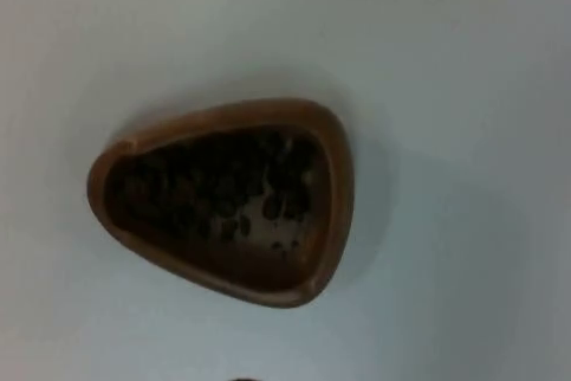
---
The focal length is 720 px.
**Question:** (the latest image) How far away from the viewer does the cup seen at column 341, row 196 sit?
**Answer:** 25.6cm.

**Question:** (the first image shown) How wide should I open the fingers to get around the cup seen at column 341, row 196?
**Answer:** 9.4cm.

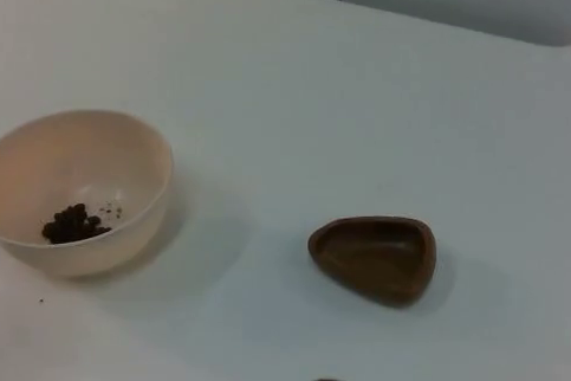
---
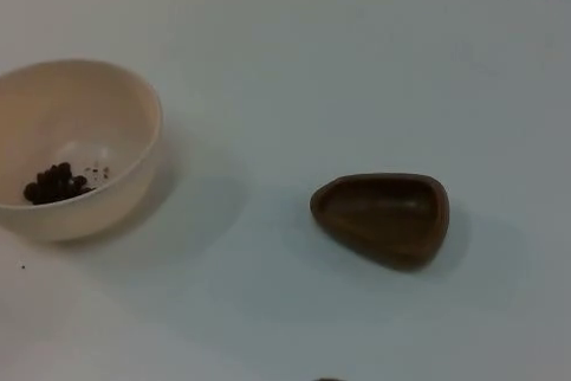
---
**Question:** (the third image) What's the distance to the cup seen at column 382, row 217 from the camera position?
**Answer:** 49.8cm.

